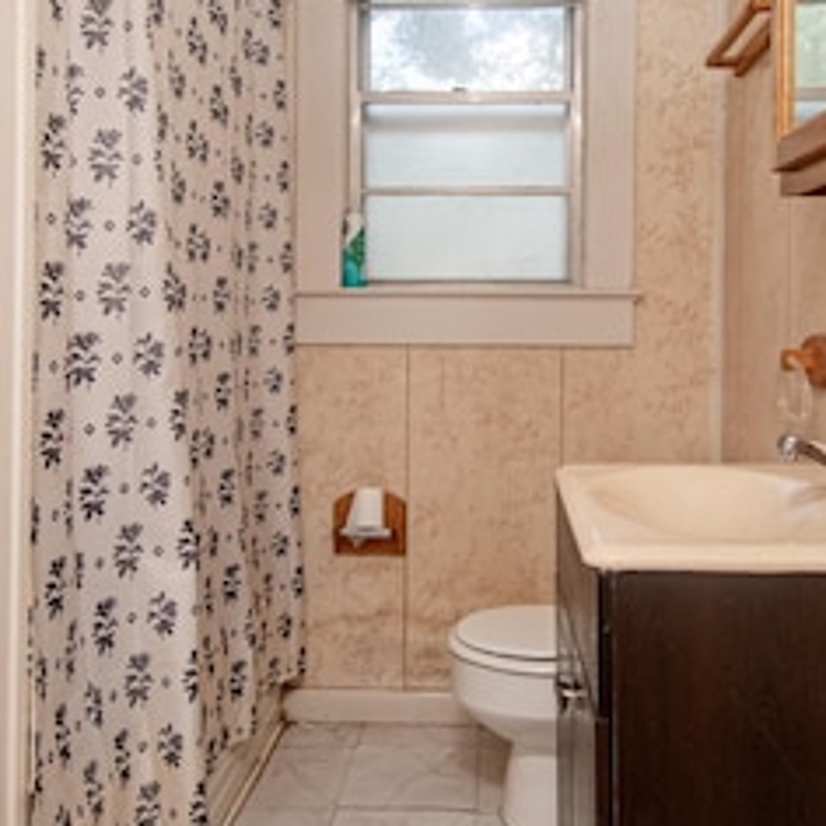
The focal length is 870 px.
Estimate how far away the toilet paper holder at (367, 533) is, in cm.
232.6
